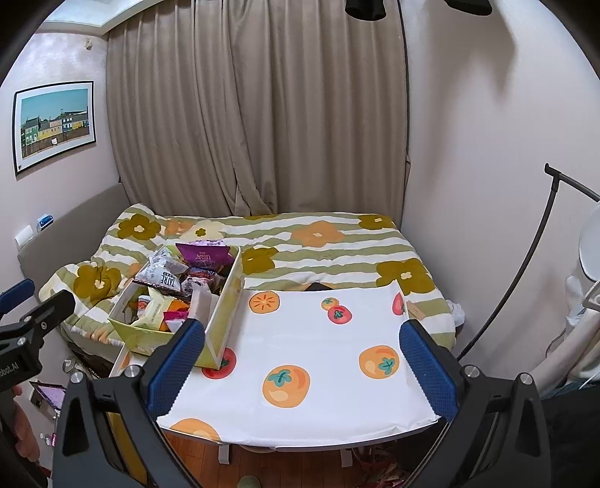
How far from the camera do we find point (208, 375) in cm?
39.8

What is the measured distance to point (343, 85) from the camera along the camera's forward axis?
1.159 m

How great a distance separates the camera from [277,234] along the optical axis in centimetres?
128.0

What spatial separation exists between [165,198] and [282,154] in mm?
972

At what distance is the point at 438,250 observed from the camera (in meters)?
1.073

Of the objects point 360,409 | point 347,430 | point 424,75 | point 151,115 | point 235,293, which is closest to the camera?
point 347,430

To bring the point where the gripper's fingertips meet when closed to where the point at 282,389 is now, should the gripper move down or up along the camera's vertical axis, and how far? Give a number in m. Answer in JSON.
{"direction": "down", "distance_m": 0.214}

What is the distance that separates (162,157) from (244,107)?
710 millimetres

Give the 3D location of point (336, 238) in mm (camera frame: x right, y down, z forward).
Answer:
(194, -92, 1233)

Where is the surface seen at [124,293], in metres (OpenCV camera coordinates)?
(-0.412, 0.089, 0.420)

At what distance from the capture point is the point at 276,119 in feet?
4.253

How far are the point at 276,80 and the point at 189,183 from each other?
960 mm

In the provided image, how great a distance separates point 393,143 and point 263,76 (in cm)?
94.8

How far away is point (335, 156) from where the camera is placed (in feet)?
4.737

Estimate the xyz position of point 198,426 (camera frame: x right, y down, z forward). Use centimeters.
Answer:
(-18.0, 30.2, 29.3)

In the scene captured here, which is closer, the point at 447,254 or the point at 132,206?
the point at 447,254

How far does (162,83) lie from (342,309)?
69.31 inches

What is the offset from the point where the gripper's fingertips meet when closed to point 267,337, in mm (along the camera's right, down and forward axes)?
(-75, 146, 358)

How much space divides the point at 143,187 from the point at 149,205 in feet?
0.513

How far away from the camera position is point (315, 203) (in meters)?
1.581

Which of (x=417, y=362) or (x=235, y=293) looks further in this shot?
(x=235, y=293)

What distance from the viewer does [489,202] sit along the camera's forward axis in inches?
25.64

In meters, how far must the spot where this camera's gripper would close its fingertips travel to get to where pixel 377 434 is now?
0.330

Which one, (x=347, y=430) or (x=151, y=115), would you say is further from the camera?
(x=151, y=115)

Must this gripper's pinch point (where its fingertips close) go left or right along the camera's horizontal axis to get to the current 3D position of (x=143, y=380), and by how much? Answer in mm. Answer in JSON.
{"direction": "left", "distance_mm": 58}

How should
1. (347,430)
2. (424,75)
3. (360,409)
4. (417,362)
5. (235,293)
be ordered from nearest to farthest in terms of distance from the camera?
1. (417,362)
2. (347,430)
3. (360,409)
4. (235,293)
5. (424,75)

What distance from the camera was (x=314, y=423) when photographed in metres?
0.316
